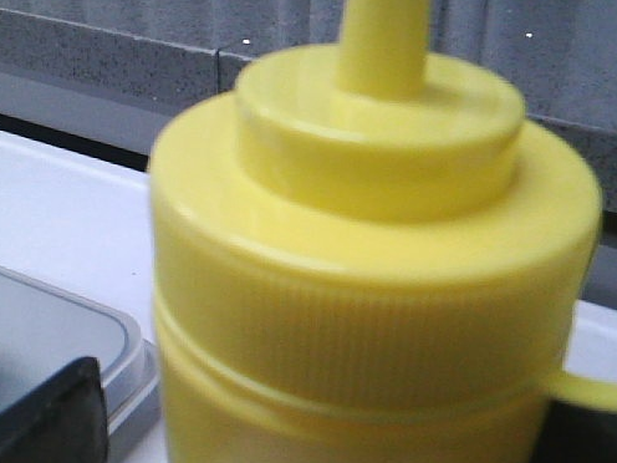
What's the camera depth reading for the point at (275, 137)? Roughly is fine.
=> 69 mm
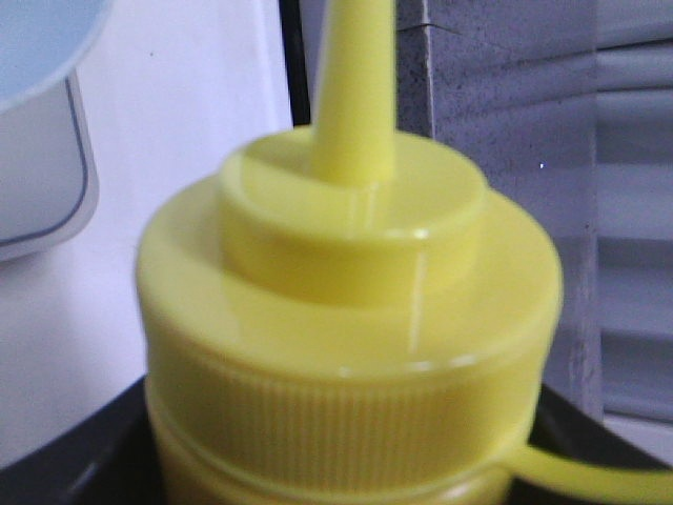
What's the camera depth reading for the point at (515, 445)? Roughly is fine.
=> 66 mm
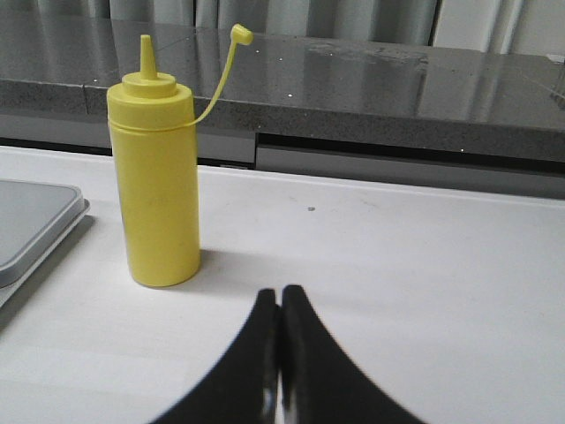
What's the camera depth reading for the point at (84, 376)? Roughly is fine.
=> 292 mm
